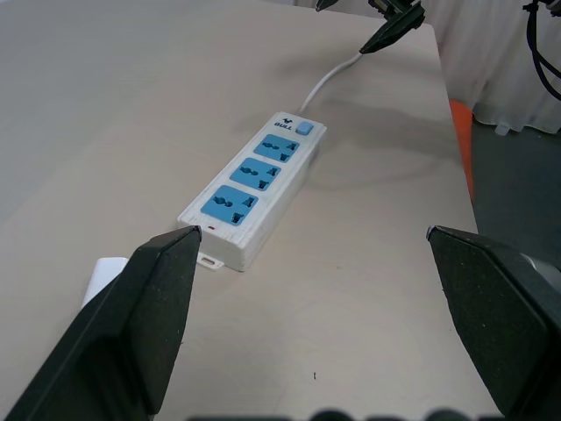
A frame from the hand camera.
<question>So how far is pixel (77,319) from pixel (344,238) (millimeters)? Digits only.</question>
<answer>236</answer>
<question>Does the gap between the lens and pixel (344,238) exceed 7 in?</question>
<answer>Yes.</answer>
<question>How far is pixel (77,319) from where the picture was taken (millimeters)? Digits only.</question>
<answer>61</answer>
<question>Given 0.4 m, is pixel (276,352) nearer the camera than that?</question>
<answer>Yes.</answer>
